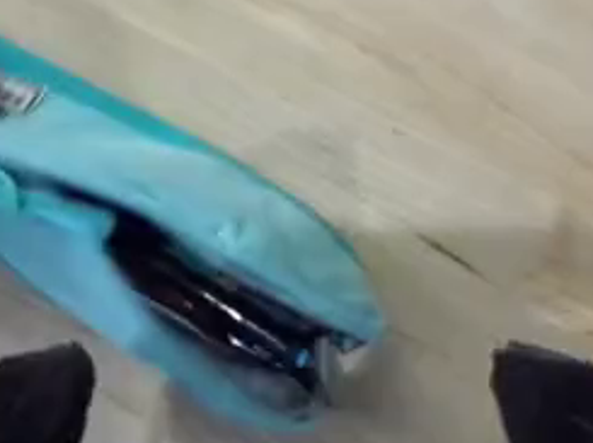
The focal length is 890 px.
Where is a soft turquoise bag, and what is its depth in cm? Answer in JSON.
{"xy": [47, 158], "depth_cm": 30.4}
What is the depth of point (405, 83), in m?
0.391
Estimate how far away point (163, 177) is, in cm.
31.9
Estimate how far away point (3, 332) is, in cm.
40.3
